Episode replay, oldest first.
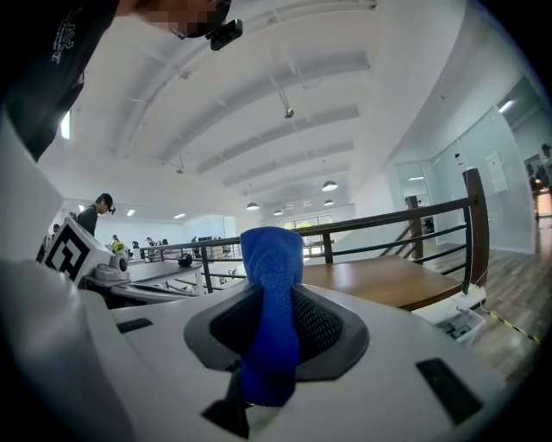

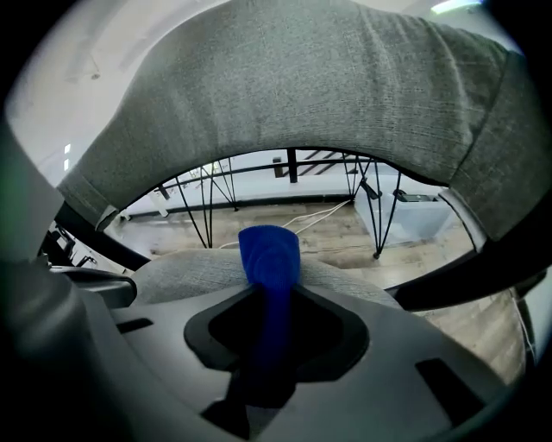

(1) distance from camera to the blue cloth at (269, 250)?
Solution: 0.12 meters
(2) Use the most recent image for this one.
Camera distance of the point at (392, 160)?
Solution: 0.08 meters
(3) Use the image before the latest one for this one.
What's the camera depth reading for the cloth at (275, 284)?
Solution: 0.10 meters
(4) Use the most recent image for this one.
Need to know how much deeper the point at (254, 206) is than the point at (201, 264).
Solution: 0.84 meters
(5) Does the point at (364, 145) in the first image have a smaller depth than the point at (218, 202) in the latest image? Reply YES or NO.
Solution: NO
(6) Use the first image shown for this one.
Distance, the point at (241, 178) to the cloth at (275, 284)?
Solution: 5.31 meters
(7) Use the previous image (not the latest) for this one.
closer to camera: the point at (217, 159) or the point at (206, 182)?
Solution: the point at (217, 159)
